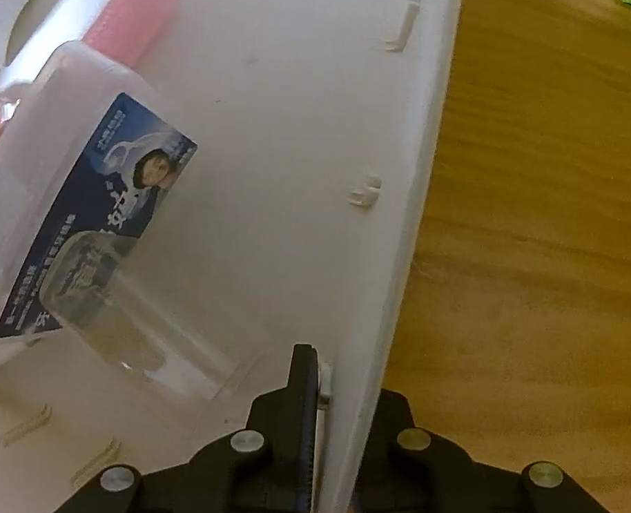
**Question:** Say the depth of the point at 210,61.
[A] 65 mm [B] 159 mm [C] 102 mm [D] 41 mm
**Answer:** B

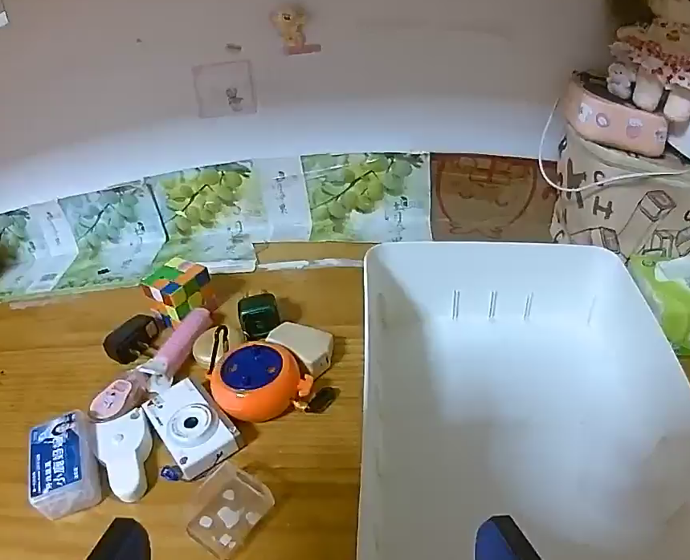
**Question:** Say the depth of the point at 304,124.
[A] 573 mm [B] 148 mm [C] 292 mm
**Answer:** A

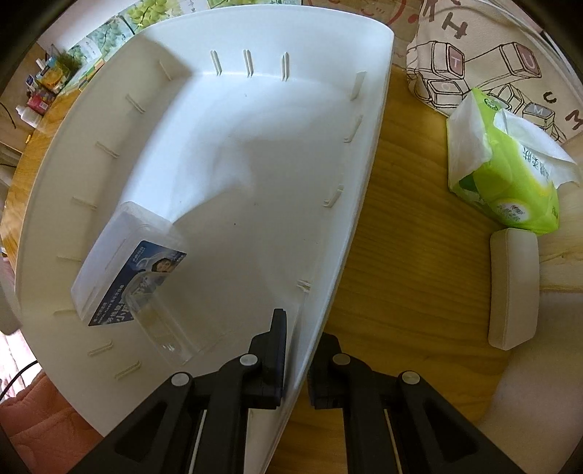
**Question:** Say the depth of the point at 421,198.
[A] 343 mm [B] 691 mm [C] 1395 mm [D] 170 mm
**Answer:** D

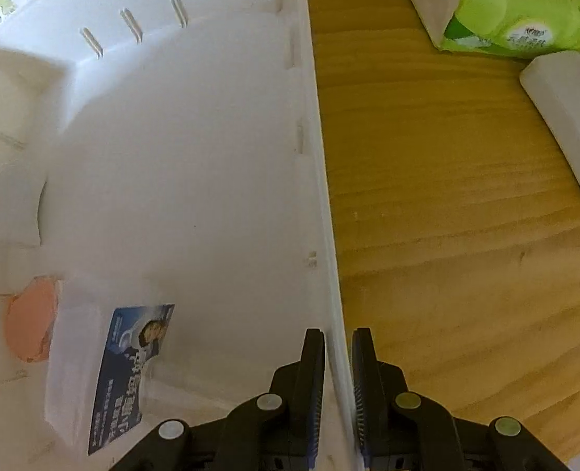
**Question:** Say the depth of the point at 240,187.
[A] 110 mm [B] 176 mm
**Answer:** B

